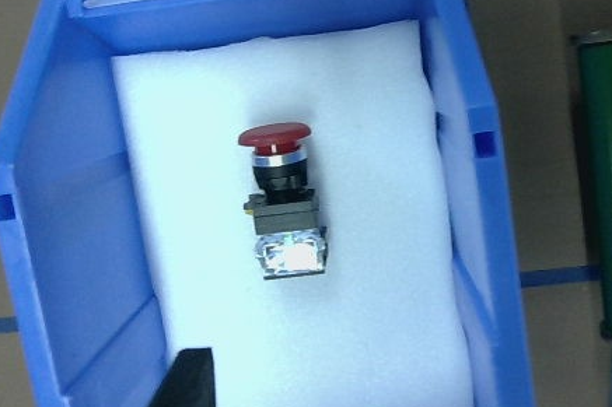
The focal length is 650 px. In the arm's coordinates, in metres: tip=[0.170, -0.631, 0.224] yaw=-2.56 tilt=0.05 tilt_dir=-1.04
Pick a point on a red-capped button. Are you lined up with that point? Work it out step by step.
Red-capped button: at (272, 139)
Going straight down, the gripper lands at: (392, 207)
Offset right in the image ≈ -0.061 m
Offset up in the image ≈ 0.042 m
Image right, in the arm's axes = (cos(yaw), sin(yaw)) = (cos(-2.56), sin(-2.56)) = (-0.836, -0.549)
Image up, in the arm's axes = (-sin(yaw), cos(yaw)) = (0.549, -0.836)
Move = offset right × image right + offset up × image up = -0.061 × (-0.836, -0.549) + 0.042 × (0.549, -0.836) = (0.074, -0.002) m
Goal = tip + move = (0.170, -0.631) + (0.074, -0.002) = (0.244, -0.633) m
Length of the move = √(0.074² + (-0.002)²) = 0.074 m
Lined up (within 0.02 m)? 0.074 ≥ 0.02, so no
